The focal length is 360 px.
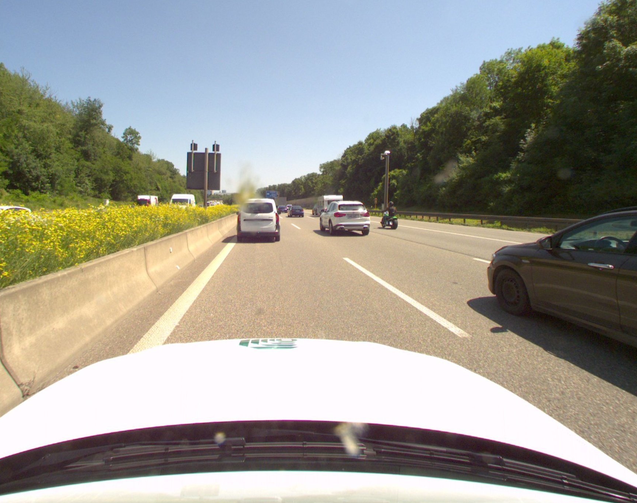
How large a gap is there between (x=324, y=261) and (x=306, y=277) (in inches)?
85.9

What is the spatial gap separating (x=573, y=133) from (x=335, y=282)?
28.3 meters

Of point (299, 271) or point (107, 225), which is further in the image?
point (299, 271)

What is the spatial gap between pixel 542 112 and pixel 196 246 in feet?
135

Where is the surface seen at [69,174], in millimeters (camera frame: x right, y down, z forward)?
(-44324, -13086, 56310)

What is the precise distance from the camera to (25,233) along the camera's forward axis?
3.23 metres

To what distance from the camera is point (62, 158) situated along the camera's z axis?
55.1 meters

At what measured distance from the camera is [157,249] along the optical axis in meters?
6.72

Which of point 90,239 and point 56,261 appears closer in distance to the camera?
point 56,261

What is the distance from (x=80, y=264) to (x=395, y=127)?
7842 cm

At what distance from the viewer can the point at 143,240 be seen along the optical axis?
626cm

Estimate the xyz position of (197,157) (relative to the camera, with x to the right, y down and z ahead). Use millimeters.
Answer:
(-6499, -4958, 18005)

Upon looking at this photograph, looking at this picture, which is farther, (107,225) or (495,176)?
(495,176)

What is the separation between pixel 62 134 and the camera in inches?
2127

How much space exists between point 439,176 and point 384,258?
39555 mm

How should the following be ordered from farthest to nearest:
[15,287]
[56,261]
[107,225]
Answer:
[107,225] > [56,261] > [15,287]

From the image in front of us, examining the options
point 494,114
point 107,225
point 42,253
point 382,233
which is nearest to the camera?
point 42,253

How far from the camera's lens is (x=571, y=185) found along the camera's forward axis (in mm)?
28319

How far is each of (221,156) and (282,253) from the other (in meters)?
9.90

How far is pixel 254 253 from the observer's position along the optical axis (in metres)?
11.2

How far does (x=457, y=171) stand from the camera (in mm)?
40917

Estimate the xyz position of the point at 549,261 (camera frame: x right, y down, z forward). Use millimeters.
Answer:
(2635, 72, 4693)

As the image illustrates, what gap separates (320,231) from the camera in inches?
797
